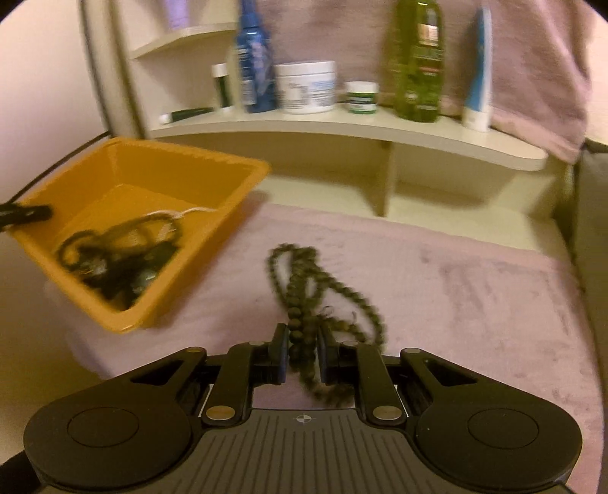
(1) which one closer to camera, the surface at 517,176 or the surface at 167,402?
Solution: the surface at 167,402
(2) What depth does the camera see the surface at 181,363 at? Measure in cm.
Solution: 7.8 centimeters
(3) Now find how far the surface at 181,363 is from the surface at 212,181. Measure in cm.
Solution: 26.0 centimeters
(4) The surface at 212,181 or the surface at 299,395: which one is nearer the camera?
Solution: the surface at 299,395
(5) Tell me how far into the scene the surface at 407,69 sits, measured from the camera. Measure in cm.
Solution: 20.8 centimeters
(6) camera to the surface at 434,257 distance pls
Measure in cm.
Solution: 23.7 centimeters
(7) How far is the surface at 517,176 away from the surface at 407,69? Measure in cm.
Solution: 19.0 centimeters
